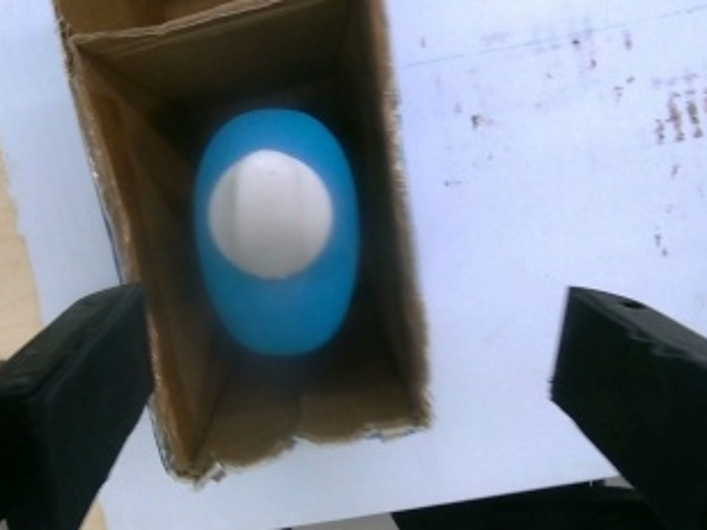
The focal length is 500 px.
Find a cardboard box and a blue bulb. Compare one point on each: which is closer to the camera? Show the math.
Cardboard box: pixel (184, 63), depth ≈ 19.6 cm
Blue bulb: pixel (274, 214), depth ≈ 12.6 cm
Compare the depths: 12.6 < 19.6
Closer to the camera: blue bulb
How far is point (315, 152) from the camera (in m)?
0.16
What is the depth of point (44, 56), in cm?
31.7
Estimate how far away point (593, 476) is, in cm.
35.0
